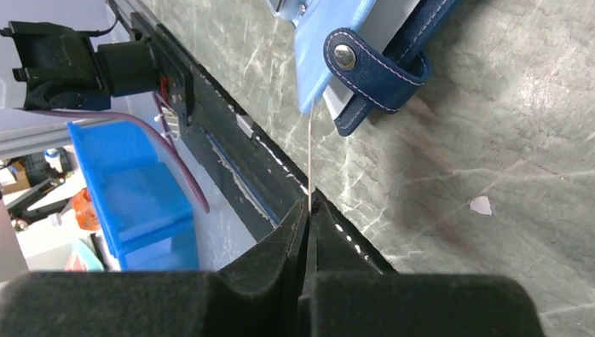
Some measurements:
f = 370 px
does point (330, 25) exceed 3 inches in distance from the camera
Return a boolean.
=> True
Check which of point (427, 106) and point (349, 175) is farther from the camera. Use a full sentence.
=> Depth comparison of point (427, 106) and point (349, 175): the farther is point (349, 175).
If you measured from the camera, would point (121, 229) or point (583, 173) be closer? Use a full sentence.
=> Comparing how far point (121, 229) and point (583, 173) are from the camera, the nearer is point (583, 173).
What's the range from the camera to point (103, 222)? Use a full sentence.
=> Looking through the camera, point (103, 222) is about 21.5 inches away.
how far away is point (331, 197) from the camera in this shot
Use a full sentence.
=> The estimated depth of point (331, 197) from the camera is 9.6 inches.
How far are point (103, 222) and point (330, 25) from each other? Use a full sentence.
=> Between point (103, 222) and point (330, 25), the distance is 19.9 inches.
